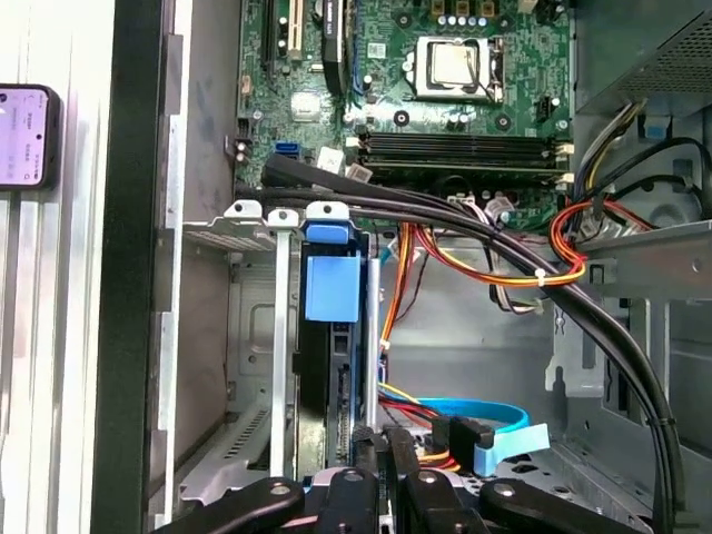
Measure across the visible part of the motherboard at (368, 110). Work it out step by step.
True size ≈ 24.5 cm
Edge pixels: (237, 110), (569, 110)
Size in pixels = 569 - 237 = 332 px
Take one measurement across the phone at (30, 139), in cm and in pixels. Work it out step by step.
True size ≈ 7.8 cm
Edge pixels: (30, 85), (30, 188)
Size in pixels = 188 - 85 = 103 px
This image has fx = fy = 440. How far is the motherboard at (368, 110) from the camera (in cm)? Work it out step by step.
Depth = focal length · true size / size in pixels = 440 · 24.5 / 332 = 32.5 cm
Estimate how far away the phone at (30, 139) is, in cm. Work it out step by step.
Depth = focal length · true size / size in pixels = 440 · 7.8 / 103 = 33.3 cm
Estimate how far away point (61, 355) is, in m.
0.332
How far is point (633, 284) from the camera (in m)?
0.246
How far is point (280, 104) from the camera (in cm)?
32.1
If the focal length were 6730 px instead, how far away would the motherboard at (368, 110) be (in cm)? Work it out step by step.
Depth = focal length · true size / size in pixels = 6730 · 24.5 / 332 = 496.6 cm
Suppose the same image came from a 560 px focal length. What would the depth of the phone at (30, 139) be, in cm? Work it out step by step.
Depth = focal length · true size / size in pixels = 560 · 7.8 / 103 = 42.4 cm
